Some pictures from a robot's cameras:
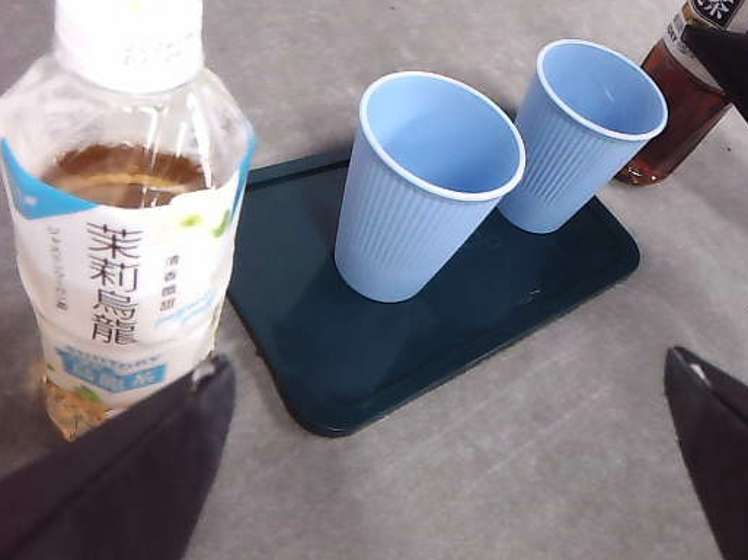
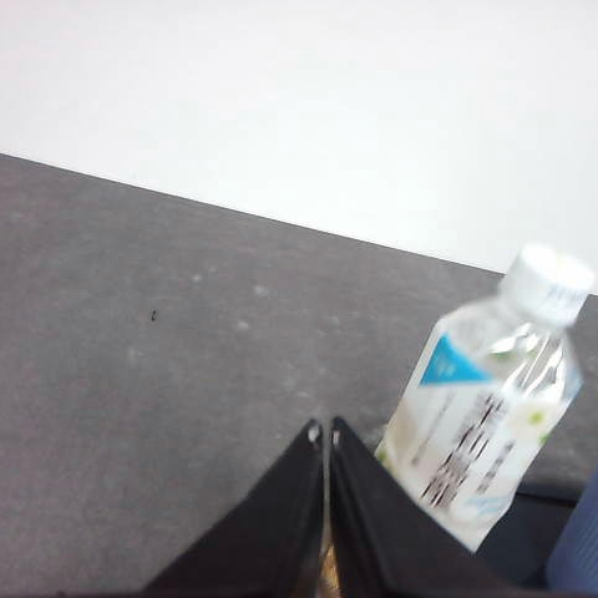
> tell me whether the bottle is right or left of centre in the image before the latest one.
Left.
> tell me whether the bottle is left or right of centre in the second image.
Right.
